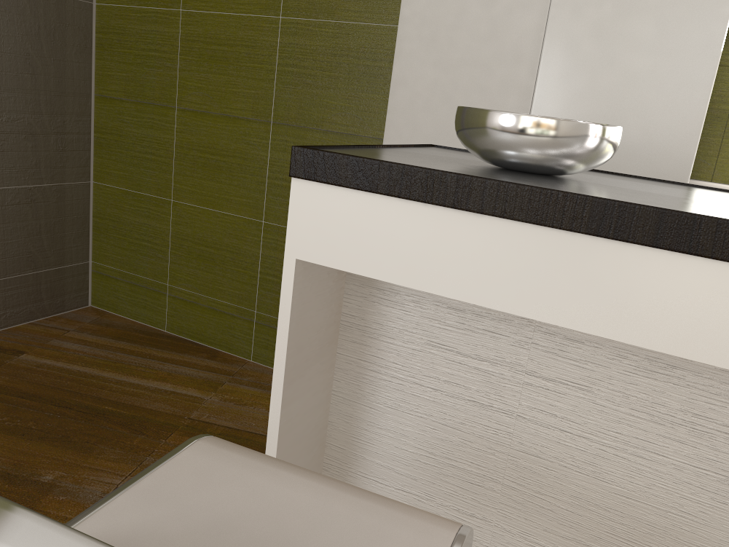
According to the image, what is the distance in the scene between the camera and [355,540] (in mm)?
738

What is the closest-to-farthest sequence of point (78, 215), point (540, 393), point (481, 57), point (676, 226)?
point (676, 226) < point (540, 393) < point (481, 57) < point (78, 215)

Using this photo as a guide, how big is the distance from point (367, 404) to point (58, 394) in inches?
63.4

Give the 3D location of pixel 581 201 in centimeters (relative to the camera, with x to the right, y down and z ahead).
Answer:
(30, -10, 91)

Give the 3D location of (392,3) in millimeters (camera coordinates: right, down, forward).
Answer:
(104, -991, 2367)

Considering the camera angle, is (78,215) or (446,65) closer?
(446,65)

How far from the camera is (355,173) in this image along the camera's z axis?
3.47ft

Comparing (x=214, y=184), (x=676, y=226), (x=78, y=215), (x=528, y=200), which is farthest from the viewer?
(x=78, y=215)

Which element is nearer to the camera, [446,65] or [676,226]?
[676,226]

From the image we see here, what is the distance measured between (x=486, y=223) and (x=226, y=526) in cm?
55

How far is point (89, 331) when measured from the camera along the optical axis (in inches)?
121

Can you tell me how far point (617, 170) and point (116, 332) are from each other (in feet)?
7.65

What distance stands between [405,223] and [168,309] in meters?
2.36

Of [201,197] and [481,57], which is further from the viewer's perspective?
[201,197]

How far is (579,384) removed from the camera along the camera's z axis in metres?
1.17

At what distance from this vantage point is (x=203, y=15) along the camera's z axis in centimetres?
275

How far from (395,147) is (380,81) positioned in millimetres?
1094

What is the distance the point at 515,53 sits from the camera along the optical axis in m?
2.21

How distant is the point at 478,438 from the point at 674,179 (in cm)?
126

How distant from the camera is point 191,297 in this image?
3.07 metres

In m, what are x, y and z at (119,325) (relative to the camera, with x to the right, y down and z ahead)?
(-1.22, 0.26, 3.20)

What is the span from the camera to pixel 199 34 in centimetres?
278

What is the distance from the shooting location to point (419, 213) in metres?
1.02
